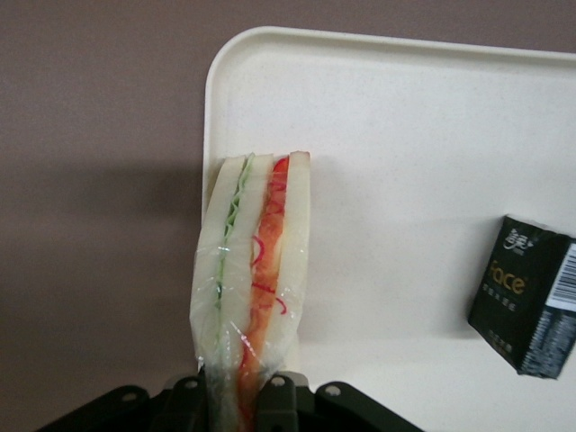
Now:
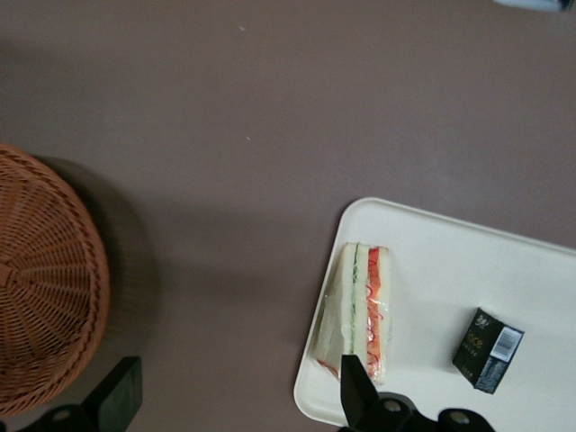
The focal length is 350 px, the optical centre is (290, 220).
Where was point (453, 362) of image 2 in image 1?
[469, 322]
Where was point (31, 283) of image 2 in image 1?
out of view
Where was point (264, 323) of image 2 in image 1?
[120, 314]
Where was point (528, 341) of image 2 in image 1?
out of view
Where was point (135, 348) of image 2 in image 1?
out of view
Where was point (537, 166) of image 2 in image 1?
out of view
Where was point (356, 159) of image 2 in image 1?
out of view
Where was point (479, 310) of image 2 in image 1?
[507, 220]
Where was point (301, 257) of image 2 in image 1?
[154, 182]
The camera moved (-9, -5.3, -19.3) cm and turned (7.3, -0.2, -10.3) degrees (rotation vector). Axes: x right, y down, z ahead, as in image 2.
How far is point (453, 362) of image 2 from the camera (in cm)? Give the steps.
Same point in image 1: (469, 322)
Lens distortion: small
With the camera's turn undone = (469, 322) rotated by (-7.3, 0.2, 10.3) degrees = (454, 405)
Shift in y = 405 - 362 = 43 px
Pixels from centre = 405 - 220 = 185 px
Depth = (focal length × move down - pixels from centre × move ahead) / shift = (350 × (-5.3) - 185 × (-19.3)) / 43 = (-1855 - (-3570.5)) / 43 = 1715.5 / 43 = 39.9 cm
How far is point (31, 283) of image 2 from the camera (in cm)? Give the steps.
Same point in image 1: out of view, so can't triangulate
Depth by eye ≈ 39.4 cm
